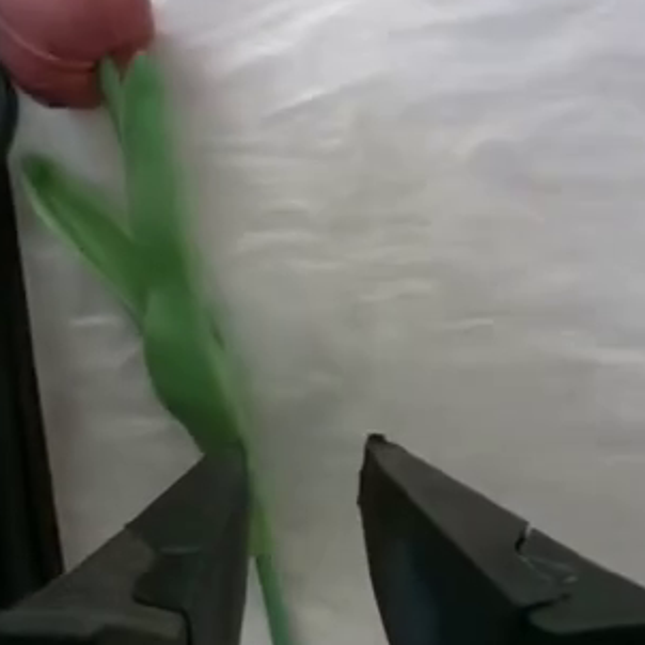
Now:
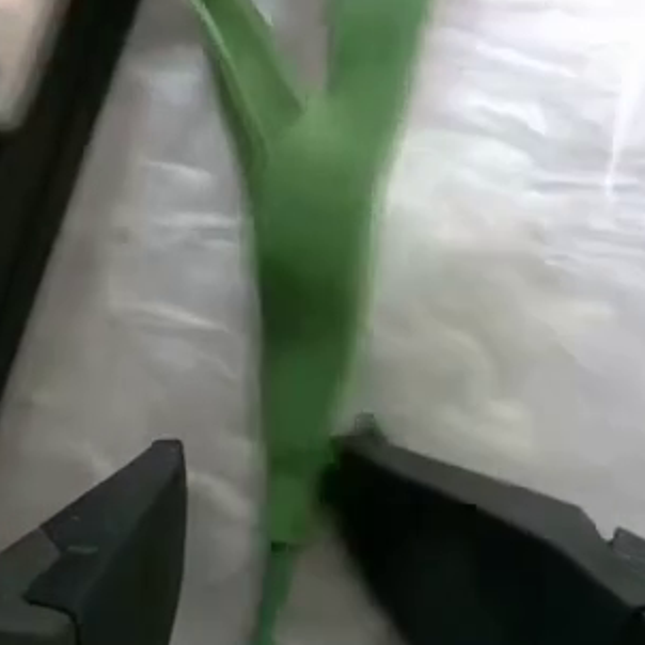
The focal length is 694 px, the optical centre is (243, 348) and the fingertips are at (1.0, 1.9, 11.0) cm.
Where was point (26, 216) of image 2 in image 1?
[15, 407]
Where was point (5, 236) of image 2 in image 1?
[9, 429]
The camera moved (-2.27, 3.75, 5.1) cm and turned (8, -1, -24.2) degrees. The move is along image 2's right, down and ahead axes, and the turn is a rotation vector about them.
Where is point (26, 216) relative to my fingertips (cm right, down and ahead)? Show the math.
In image 1: (15, 407)
Lens distortion: small
Corrected for the turn = (15, 407) rotated by (-8, 1, 24.2) degrees = (1, 405)
Parallax in y = 405 - 216 = 189 px
Pixels from centre = 405 - 348 = 57 px
Depth = (focal length * move down - pixels from centre * move ahead) / parallax = (694 * 3.75 - 57 * 5.1) / 189 = (2602.5 - 290.7) / 189 = 2311.8 / 189 = 12.2 cm
Right of the camera = (x - centre x) * depth / focal length = (26 - 243) * 12.2 / 694 = -3.8 cm
Down from the camera = (y - centre y) * depth / focal length = (216 - 348) * 12.2 / 694 = -2.3 cm
From the fingertips = (right, down, depth) - fingertips = (-3.8, -2.3, 12.2) - (1.0, 1.9, 11.0) = (-4.8, -4.2, 1.2) cm
Between the fingers? no
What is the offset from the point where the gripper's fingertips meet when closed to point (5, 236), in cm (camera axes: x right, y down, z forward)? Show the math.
In image 1: (9, 429)
Lens distortion: small
Corrected for the turn = (9, 429) rotated by (-8, 1, 24.2) degrees = (-15, 423)
Parallax in y = 423 - 236 = 187 px
Pixels from centre = 423 - 348 = 75 px
Depth = (focal length * move down - pixels from centre * move ahead) / parallax = (694 * 3.75 - 75 * 5.1) / 187 = (2602.5 - 382.5) / 187 = 2220 / 187 = 11.9 cm
Right of the camera = (x - centre x) * depth / focal length = (5 - 243) * 11.9 / 694 = -4.1 cm
Down from the camera = (y - centre y) * depth / focal length = (236 - 348) * 11.9 / 694 = -1.9 cm
From the fingertips = (right, down, depth) - fingertips = (-4.1, -1.9, 11.9) - (1.0, 1.9, 11.0) = (-5.1, -3.8, 0.9) cm
Between the fingers? no
